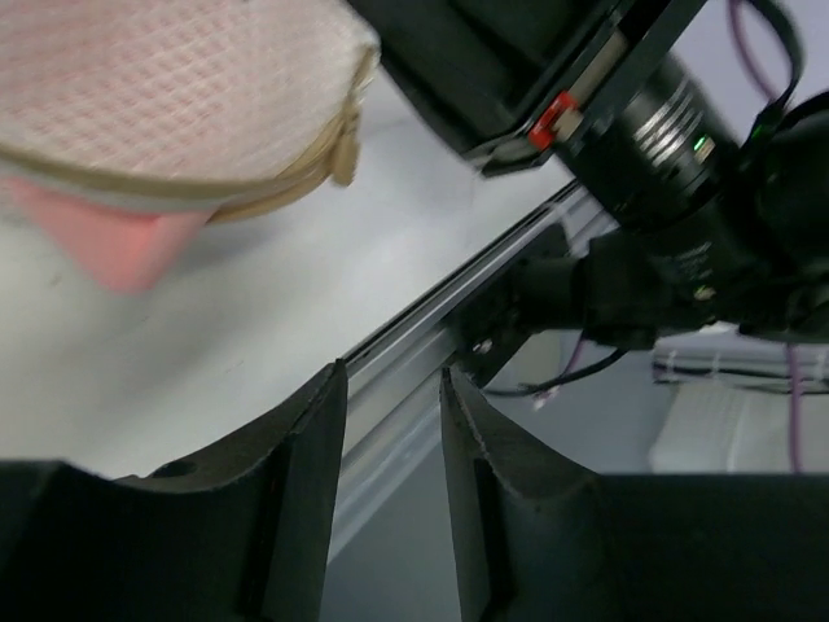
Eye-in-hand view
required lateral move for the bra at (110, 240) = Left
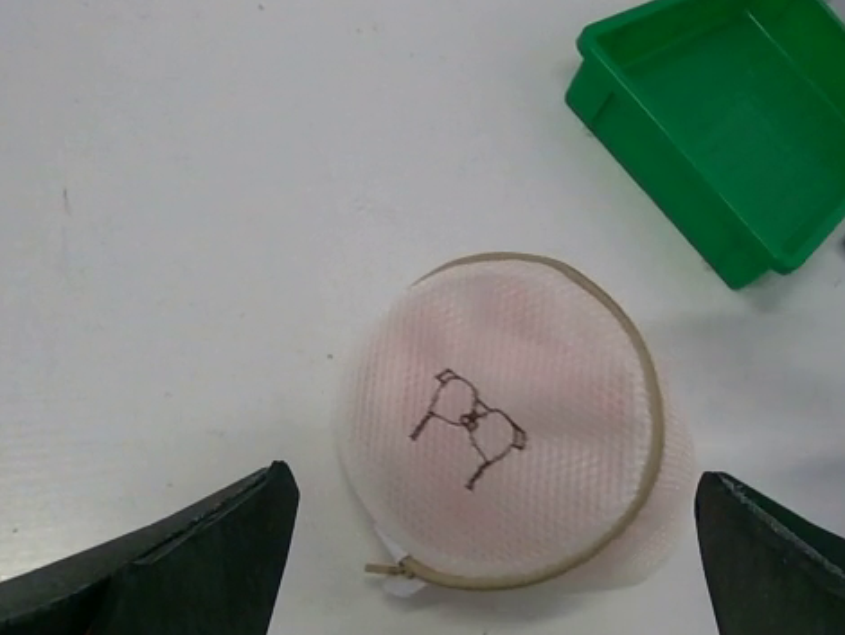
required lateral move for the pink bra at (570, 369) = Right
